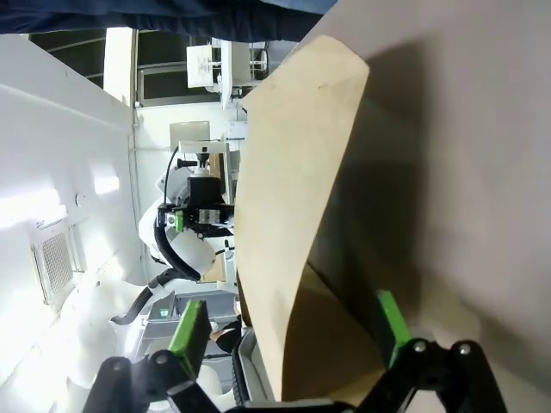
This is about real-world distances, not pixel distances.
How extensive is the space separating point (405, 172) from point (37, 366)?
2.787 m

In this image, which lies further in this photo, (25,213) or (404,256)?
(25,213)

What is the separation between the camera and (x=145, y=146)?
542.1cm

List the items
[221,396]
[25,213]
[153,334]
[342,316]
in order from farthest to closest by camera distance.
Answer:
[153,334] > [25,213] > [221,396] > [342,316]

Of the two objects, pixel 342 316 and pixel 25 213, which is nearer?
pixel 342 316

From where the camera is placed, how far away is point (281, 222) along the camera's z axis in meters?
0.190

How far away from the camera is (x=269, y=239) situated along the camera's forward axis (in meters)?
0.213

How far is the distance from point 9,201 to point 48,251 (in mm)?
676

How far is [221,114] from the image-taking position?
18.231ft

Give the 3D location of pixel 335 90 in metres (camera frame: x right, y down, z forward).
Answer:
(0.031, -0.063, 0.149)

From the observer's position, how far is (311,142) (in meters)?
0.166

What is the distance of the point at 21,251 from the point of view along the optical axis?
6.054 feet

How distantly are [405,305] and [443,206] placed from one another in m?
0.073

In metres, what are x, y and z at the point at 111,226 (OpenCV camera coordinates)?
(-2.377, 0.199, 4.076)

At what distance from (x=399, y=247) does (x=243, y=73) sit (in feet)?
4.595

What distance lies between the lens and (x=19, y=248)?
182.4 cm

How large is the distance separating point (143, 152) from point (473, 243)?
601.9 cm

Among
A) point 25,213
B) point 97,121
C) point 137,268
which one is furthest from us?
point 137,268

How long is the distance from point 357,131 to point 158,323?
5.548 metres

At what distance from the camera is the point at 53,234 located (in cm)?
238.6

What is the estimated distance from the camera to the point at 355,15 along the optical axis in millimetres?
196

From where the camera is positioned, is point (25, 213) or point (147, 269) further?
point (147, 269)

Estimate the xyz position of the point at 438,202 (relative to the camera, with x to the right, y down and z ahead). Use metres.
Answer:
(0.084, -0.005, 0.144)
